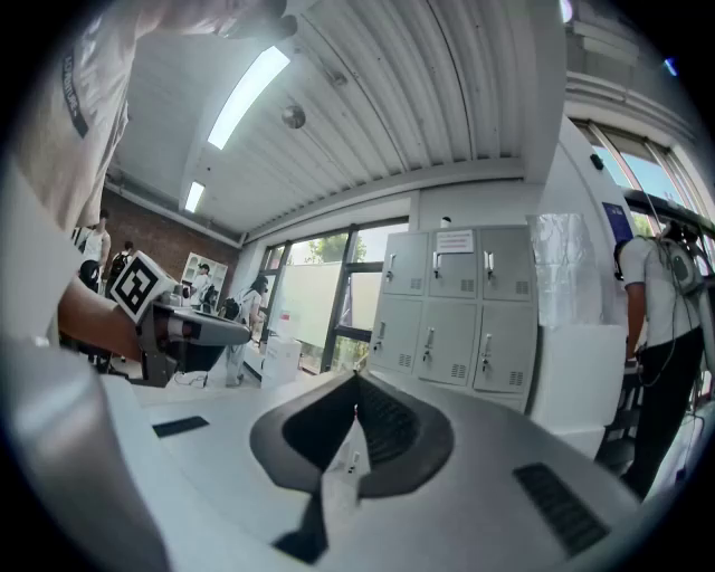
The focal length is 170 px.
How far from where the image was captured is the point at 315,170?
1935mm

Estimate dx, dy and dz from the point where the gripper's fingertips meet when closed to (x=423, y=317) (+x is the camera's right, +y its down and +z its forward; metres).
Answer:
(0.372, 0.127, 0.794)

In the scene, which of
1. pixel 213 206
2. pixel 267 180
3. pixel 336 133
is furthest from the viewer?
pixel 213 206

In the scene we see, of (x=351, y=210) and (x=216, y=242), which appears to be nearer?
(x=351, y=210)

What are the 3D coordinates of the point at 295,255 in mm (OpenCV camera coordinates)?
(-1219, -589, 3100)

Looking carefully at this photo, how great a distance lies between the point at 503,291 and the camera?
0.716 m

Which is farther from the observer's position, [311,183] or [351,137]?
[311,183]

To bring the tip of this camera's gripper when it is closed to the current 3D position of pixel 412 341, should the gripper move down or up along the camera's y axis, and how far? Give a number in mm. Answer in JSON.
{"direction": "down", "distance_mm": 258}

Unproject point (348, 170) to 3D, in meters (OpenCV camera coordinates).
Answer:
(-0.137, -1.471, 1.897)

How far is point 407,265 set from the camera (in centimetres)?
104.9

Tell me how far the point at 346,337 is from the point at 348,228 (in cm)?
162.3

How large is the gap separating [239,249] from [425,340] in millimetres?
4922

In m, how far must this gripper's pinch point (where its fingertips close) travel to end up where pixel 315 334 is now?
2.331

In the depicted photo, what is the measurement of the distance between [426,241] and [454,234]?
182mm

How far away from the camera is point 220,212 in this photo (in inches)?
118.84

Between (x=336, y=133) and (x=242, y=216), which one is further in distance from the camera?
(x=242, y=216)

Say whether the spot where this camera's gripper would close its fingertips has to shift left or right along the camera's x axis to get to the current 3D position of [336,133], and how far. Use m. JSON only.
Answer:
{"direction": "left", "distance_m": 0.226}

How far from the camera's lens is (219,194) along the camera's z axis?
2.443 meters

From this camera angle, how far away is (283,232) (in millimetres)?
3049

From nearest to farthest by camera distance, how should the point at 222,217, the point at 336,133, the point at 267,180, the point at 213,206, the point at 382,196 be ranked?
the point at 336,133 < the point at 382,196 < the point at 267,180 < the point at 213,206 < the point at 222,217

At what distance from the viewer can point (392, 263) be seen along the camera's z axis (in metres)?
1.108

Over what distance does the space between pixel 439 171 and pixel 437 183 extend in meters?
0.141

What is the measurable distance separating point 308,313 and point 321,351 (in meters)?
0.609

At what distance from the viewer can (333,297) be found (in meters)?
2.281

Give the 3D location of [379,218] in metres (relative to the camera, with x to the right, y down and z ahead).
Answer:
(0.284, -0.938, 2.235)

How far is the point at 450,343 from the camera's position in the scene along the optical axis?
2.578ft

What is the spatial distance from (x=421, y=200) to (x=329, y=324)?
183.8 centimetres
